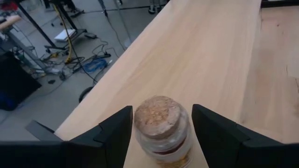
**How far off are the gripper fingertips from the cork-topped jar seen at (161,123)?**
2.5 centimetres

